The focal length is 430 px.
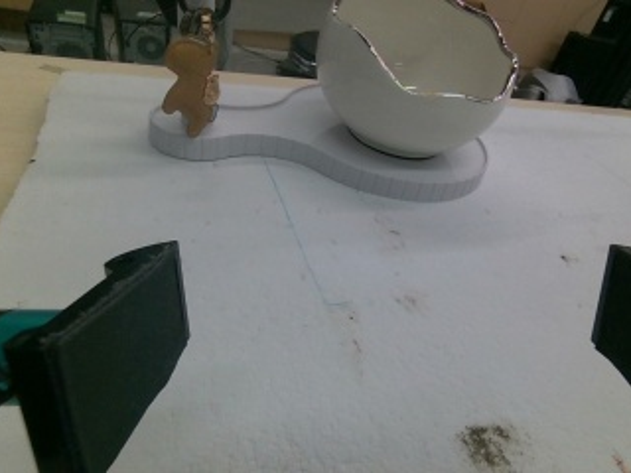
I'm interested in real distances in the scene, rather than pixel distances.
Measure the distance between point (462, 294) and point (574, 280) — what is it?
3.29 inches

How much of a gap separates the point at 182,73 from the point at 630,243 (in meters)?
0.318

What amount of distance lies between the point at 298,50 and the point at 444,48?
93.3cm

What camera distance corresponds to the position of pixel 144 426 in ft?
0.469

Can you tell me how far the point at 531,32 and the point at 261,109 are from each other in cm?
331.2

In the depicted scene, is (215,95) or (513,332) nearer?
(513,332)

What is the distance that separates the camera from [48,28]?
4.022 ft

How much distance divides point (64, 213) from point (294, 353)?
0.437ft

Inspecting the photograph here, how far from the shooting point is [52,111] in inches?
11.33

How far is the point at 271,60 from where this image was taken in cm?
235.1

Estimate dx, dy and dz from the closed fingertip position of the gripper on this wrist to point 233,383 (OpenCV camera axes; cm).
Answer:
(-4.9, 4.8, 4.8)

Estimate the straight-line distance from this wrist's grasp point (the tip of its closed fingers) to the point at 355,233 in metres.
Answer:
0.132

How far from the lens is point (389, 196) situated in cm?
27.9

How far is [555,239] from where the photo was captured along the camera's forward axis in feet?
0.910

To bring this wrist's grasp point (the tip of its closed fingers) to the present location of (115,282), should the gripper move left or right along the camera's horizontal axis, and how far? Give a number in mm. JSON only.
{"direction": "left", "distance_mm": 51}

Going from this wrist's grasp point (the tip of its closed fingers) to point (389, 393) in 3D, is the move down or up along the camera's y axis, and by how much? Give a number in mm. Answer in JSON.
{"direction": "down", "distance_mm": 56}

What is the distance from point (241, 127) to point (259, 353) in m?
0.169

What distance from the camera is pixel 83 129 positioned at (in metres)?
0.278

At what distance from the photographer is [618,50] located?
49.10 inches

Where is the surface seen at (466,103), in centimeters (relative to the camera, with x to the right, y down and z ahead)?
(9.0, -7.9, 24.7)

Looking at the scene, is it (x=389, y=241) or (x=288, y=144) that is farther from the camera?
(x=288, y=144)

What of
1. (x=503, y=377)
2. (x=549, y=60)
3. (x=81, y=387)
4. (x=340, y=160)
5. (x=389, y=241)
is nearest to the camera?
(x=81, y=387)

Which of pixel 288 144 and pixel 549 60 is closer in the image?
pixel 288 144

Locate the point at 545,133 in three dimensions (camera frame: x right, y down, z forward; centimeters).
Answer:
(24.7, -11.1, 44.0)

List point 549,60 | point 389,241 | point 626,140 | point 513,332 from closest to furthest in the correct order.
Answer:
point 513,332 < point 389,241 < point 626,140 < point 549,60

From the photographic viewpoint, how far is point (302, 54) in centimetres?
115.5

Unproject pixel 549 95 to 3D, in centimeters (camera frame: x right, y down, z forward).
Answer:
(123.7, -74.6, 216.0)
